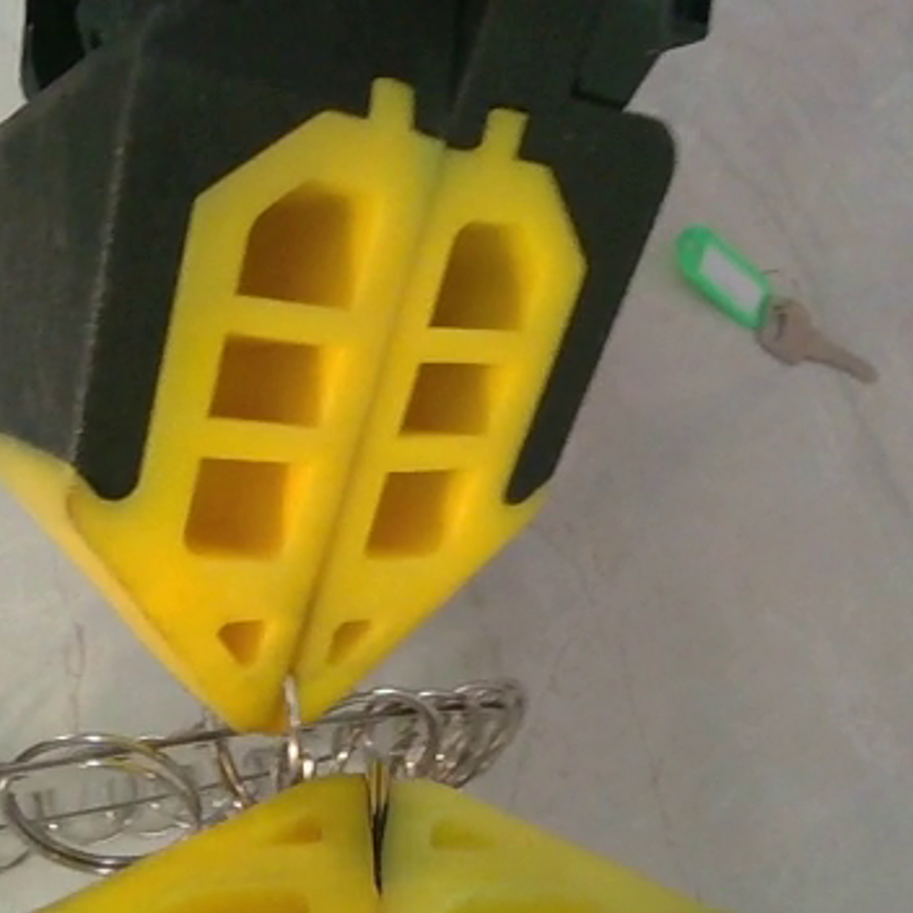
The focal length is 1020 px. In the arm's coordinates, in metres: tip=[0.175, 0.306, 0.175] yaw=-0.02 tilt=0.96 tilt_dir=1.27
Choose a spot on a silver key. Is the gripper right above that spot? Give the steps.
Silver key: at (784, 333)
Where the gripper would land: (107, 901)
Gap right in the image ≈ 0.223 m
Gap up in the image ≈ 0.194 m
Image right, in the arm's axes = (cos(yaw), sin(yaw)) = (cos(-0.02), sin(-0.02)) = (1.000, -0.020)
Image up, in the arm's axes = (-sin(yaw), cos(yaw)) = (0.020, 1.000)
Move = gap right · image right + gap up · image up = 0.223 · (1.000, -0.020) + 0.194 · (0.020, 1.000) = (0.227, 0.190) m
Target = tip + move = (0.175, 0.306) + (0.227, 0.190) = (0.402, 0.496) m
Length of the move = √(0.227² + 0.190²) = 0.296 m
Lined up (within 0.02 m)? 0.296 ≥ 0.02, so no
